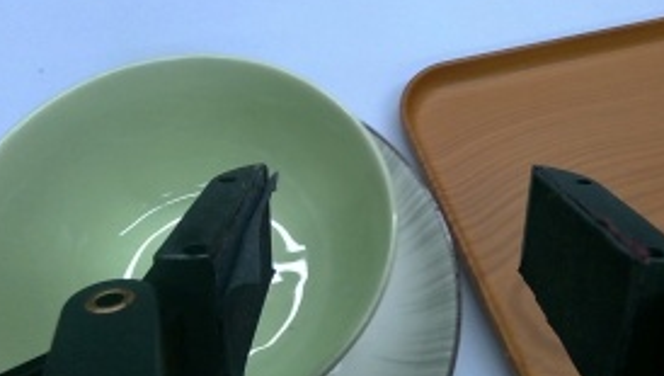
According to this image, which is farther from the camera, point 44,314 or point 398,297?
point 398,297

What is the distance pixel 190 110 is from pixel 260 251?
0.110 m

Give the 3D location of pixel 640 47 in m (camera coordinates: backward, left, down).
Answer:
(-0.288, -0.174, -0.079)

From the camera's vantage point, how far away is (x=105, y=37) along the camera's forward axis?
0.925ft

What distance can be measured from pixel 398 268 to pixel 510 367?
0.180 feet

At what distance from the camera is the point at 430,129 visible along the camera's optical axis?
25.4 cm

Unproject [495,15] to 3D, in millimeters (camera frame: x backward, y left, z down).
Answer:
(-301, -95, -100)

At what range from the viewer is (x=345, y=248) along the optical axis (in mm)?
185

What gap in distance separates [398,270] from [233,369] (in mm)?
133

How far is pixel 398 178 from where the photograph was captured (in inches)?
8.28

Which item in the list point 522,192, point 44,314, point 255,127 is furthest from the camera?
point 522,192

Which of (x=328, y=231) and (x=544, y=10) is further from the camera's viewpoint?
(x=544, y=10)

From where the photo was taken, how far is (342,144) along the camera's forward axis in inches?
6.77

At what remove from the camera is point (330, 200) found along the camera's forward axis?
0.616ft

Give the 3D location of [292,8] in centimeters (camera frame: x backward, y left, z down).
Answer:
(-29.8, 2.3, -10.2)

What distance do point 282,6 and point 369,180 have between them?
173 mm

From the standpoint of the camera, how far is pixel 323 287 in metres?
0.194

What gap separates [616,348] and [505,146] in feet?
0.608

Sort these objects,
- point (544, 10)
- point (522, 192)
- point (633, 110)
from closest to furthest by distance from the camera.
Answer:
1. point (522, 192)
2. point (633, 110)
3. point (544, 10)

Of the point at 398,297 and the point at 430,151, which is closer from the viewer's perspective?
the point at 398,297

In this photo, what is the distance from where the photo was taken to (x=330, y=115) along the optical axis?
0.171 meters

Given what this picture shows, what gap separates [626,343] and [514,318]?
13.9 centimetres

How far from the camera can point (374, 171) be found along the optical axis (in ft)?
0.528
